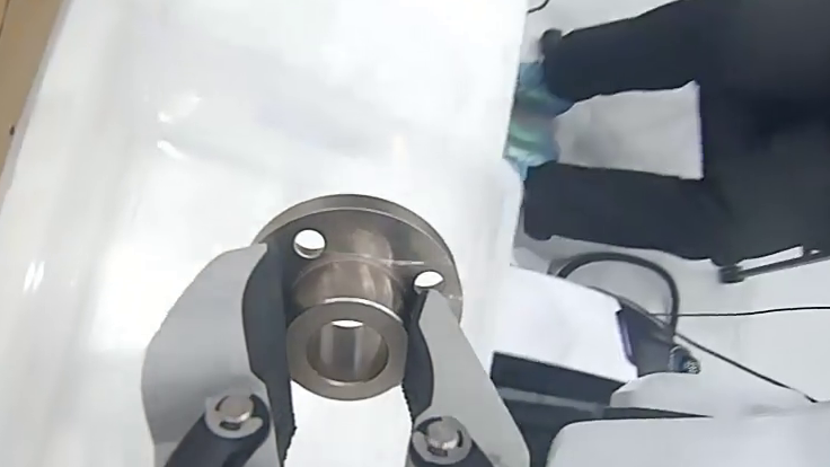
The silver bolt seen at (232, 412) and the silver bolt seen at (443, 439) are 0.034 meters apart.
